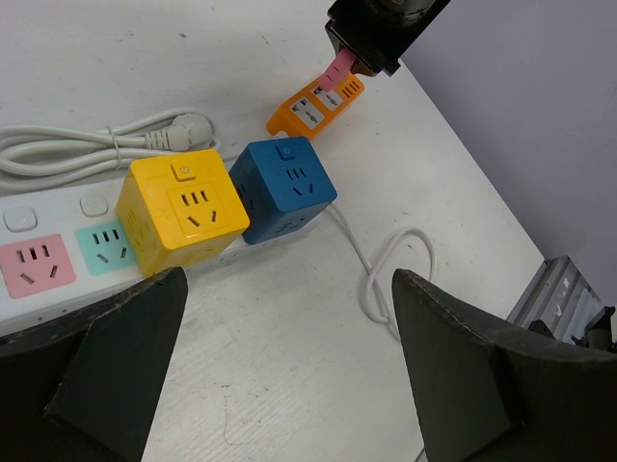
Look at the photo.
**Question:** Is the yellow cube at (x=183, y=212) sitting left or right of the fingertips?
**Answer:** left

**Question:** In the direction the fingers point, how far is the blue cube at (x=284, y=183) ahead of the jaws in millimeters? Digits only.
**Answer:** 119

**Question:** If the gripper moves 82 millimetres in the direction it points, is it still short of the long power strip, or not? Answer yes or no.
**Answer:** no

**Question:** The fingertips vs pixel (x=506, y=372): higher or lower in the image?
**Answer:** higher

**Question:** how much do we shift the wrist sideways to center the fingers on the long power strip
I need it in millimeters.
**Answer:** 149 left

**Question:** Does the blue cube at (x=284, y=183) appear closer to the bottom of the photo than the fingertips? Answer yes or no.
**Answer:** no

